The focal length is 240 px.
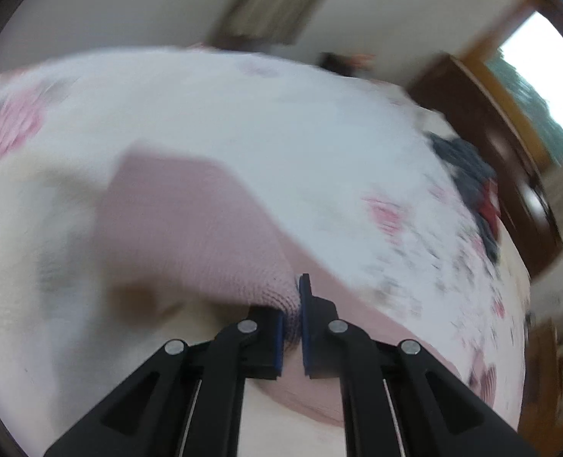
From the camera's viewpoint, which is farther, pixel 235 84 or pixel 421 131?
pixel 421 131

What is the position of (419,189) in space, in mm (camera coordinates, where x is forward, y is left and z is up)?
(517, -347, 98)

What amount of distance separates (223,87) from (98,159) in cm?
19.8

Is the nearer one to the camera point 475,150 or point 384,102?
point 384,102

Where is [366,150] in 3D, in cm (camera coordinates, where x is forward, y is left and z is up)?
(44.0, -17.2, 15.9)

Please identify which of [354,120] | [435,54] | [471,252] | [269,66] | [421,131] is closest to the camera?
[269,66]

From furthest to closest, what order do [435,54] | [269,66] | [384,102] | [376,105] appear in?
1. [435,54]
2. [384,102]
3. [376,105]
4. [269,66]

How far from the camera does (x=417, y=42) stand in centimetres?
106.1

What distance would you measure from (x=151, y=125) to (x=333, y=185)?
0.230 meters

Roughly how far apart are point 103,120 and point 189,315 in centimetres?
18.9

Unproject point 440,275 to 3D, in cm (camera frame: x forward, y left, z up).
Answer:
(39.5, -32.5, -9.9)

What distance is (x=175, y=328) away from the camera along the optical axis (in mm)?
130

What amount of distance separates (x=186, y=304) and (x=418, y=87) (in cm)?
170.4

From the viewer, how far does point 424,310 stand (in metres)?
0.307

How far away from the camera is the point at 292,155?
0.282 m

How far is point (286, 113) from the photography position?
0.326m

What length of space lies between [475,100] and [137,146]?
1.774 m

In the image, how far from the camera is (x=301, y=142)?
30.8 cm

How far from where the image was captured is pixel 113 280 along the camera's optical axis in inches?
4.78

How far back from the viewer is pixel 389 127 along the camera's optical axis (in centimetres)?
62.0

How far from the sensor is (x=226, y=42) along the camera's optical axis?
2.508 ft

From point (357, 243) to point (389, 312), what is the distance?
3.68 inches
